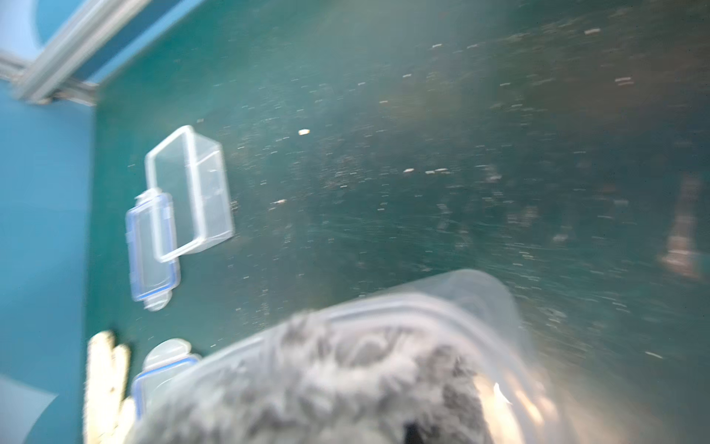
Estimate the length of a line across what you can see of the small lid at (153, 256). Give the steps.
True size ≈ 17.2 cm
Edges: (147, 191), (158, 309)
Size in pixels = √((158 - 147)² + (309 - 191)²) = 119 px
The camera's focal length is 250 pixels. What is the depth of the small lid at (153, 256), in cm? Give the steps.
Depth = focal length × true size / size in pixels = 250 × 17.2 / 119 = 36.1 cm
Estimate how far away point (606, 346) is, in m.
0.155
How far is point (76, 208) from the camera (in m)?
0.478
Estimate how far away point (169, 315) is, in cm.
35.3
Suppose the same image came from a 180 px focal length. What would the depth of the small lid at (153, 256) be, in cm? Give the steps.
Depth = focal length × true size / size in pixels = 180 × 17.2 / 119 = 26.0 cm
